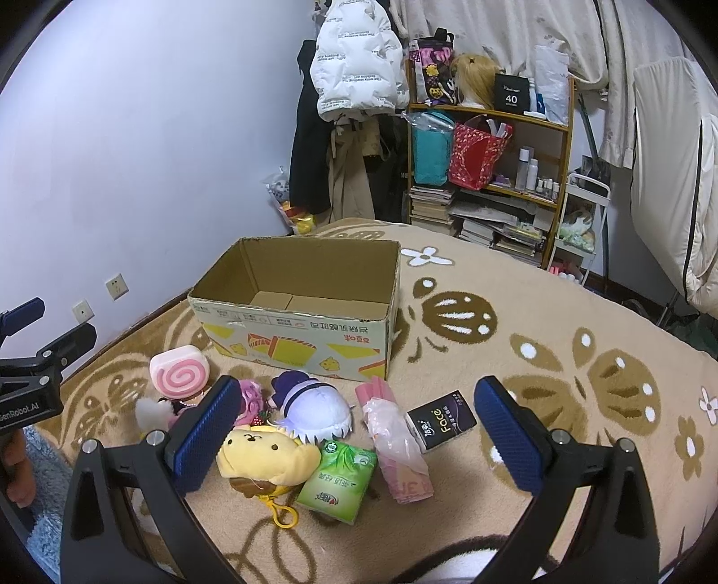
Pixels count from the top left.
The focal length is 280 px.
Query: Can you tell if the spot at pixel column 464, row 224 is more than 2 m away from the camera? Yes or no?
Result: No.
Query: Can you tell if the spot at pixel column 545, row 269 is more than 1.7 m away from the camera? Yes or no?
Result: No.
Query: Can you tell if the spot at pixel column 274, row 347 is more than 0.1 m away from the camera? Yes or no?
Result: Yes.
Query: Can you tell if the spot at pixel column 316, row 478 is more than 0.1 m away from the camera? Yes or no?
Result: Yes.
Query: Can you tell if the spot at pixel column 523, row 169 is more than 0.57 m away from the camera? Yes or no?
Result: Yes.
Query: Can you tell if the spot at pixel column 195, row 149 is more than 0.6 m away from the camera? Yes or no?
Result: Yes.
